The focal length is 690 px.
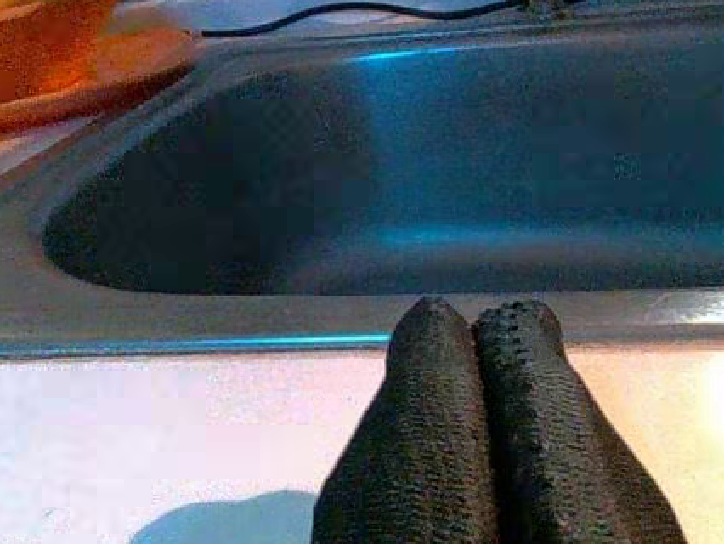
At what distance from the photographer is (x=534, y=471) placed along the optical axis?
0.205ft

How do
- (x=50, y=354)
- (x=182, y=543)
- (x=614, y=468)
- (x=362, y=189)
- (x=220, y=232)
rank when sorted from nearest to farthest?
(x=614, y=468) → (x=182, y=543) → (x=50, y=354) → (x=220, y=232) → (x=362, y=189)

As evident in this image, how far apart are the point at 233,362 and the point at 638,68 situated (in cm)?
39.5

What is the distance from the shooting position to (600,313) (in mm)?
154

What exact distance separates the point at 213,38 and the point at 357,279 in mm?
245

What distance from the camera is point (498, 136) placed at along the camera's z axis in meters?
0.488

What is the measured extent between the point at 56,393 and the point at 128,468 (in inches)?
1.44

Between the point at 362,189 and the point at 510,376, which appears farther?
the point at 362,189

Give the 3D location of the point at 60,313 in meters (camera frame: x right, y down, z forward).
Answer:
(-0.082, 0.011, 0.193)

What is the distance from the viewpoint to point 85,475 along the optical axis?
5.43 inches

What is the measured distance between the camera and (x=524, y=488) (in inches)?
2.44

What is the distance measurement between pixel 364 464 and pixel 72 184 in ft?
0.948

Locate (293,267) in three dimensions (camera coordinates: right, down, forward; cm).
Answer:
(-4.9, -0.3, 50.3)

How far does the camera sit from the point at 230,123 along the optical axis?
18.03 inches

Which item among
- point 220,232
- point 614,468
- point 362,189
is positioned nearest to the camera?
point 614,468

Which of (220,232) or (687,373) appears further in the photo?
(220,232)

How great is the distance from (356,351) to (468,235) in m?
0.371

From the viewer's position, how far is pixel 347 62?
0.490 m

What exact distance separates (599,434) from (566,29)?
0.455 metres

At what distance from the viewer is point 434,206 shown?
1.701 feet

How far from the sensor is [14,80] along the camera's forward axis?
440 mm

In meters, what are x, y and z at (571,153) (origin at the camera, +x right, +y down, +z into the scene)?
(0.153, -0.086, 0.480)

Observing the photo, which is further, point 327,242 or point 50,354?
point 327,242
